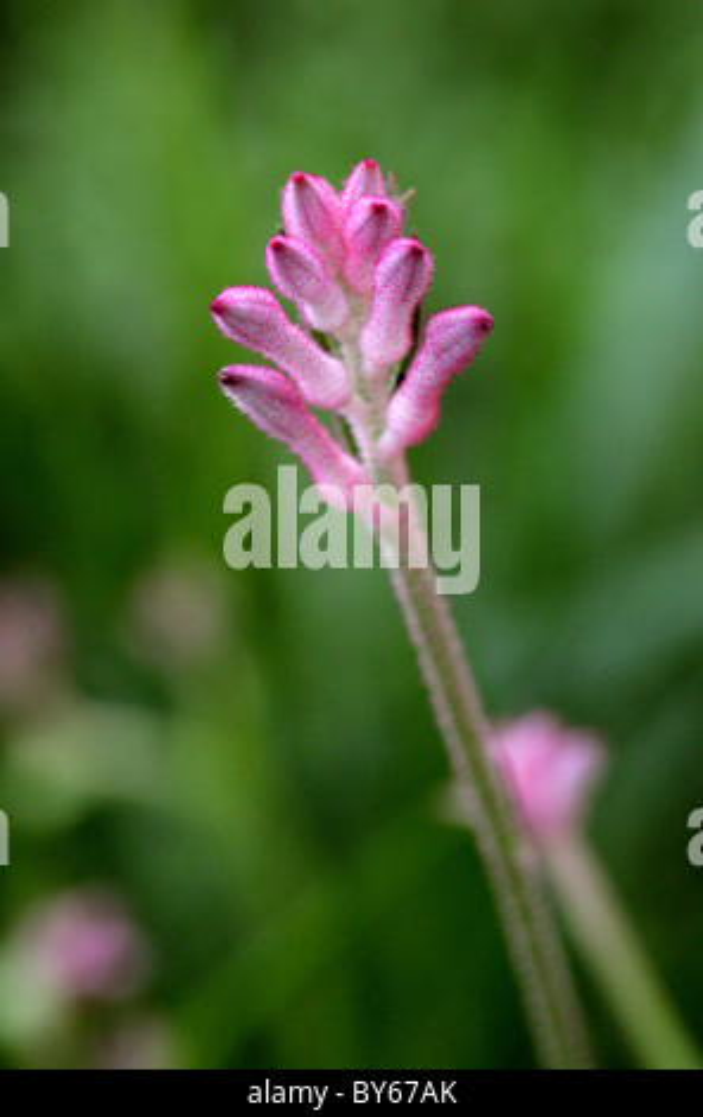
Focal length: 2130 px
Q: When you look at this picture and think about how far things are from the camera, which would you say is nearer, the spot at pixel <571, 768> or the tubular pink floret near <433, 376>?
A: The tubular pink floret near <433, 376>
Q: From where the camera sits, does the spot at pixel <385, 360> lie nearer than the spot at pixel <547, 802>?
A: Yep
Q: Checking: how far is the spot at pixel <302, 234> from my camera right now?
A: 13.4 inches
